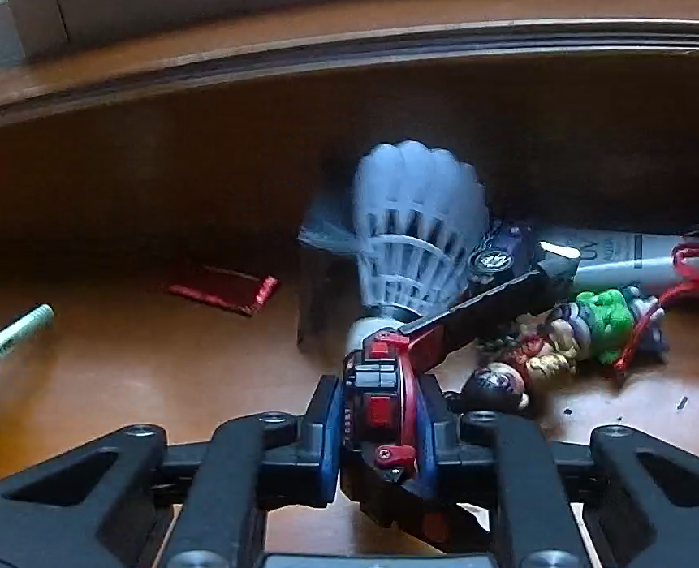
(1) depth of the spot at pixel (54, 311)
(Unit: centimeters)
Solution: 27.6 cm
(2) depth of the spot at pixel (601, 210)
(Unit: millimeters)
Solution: 224 mm
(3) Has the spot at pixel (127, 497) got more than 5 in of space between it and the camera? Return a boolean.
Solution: false
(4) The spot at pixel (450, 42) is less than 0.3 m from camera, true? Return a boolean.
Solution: true
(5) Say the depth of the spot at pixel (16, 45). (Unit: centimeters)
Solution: 37.2 cm
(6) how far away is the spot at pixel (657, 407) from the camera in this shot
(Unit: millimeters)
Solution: 176 mm
